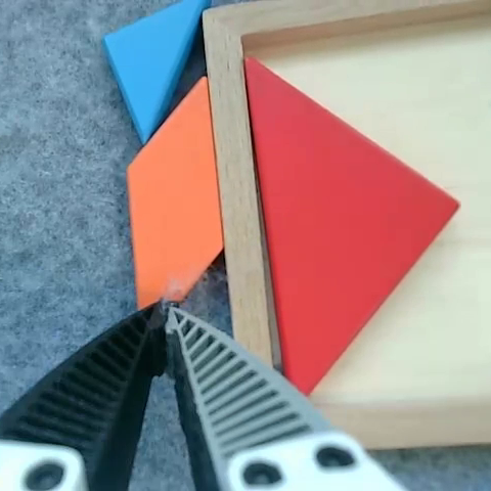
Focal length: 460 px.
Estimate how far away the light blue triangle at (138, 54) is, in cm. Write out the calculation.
True size ≈ 2.5 cm
Opposite edges: (102, 40), (182, 73)
Size in pixels = √((182 − 102)² + (73 − 40)²) = 87 px
Depth = focal length × true size ÷ size in pixels = 460 × 2.5 ÷ 87 = 13.2 cm
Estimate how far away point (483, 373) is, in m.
0.12
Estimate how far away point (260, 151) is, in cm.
12.2
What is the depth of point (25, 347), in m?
0.14
